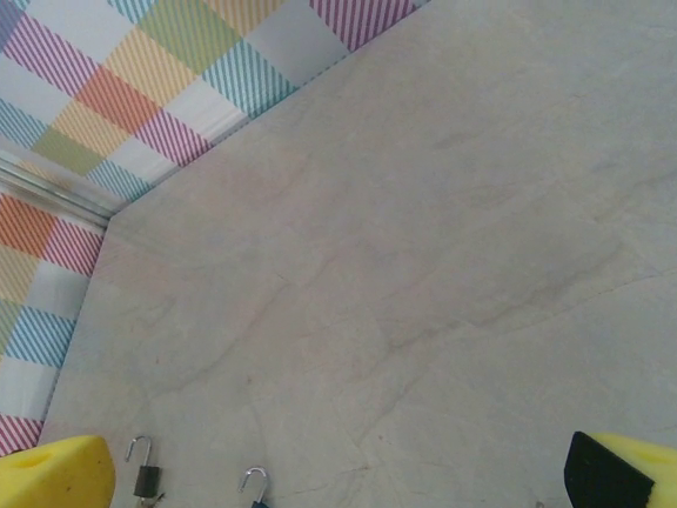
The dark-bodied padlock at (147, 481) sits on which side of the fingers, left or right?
Left.
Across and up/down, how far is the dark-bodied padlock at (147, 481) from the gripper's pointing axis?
180 mm to the left, then 294 mm down.
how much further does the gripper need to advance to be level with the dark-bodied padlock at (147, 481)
244 mm.
